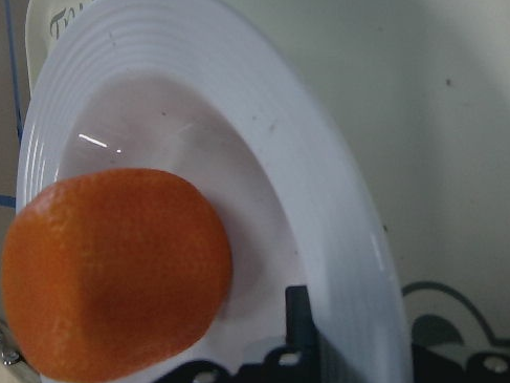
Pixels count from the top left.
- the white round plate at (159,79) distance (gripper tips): 9.6cm
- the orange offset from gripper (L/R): left by 6.5cm
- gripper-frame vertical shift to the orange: up by 1.4cm
